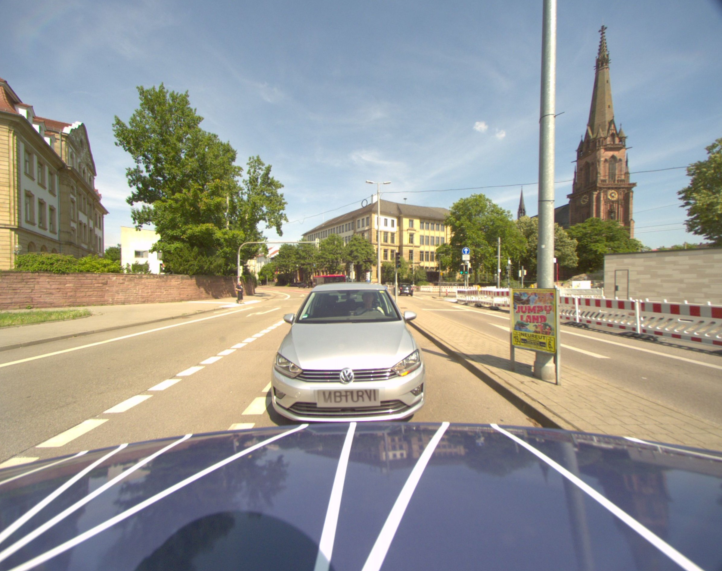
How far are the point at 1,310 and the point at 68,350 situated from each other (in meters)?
13.9

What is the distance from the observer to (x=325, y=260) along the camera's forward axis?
230ft

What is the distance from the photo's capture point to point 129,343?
8.12 meters

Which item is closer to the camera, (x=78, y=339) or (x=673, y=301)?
(x=78, y=339)

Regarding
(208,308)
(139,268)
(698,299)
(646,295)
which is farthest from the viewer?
(139,268)

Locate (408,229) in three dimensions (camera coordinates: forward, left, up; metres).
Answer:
(72.96, -12.61, 14.89)

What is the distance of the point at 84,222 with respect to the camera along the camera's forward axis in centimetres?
3818

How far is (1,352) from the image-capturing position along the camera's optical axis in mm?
6767

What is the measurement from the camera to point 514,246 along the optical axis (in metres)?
55.2

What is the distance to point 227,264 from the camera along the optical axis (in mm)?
29831

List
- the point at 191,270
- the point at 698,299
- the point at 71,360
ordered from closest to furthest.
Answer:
the point at 71,360 → the point at 698,299 → the point at 191,270

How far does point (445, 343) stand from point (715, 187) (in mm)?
60237

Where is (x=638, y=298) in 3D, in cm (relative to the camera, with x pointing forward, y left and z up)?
(1229, -1211, -54)

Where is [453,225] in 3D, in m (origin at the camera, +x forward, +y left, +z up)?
(63.72, -21.30, 13.86)

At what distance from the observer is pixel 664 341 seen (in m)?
7.44

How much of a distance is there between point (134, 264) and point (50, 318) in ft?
213

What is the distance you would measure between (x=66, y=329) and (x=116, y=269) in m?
11.2

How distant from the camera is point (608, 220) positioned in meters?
74.3

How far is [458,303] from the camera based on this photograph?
884 inches

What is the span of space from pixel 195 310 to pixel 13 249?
2018 centimetres

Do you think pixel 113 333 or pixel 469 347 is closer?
pixel 469 347

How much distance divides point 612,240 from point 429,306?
79.5 metres
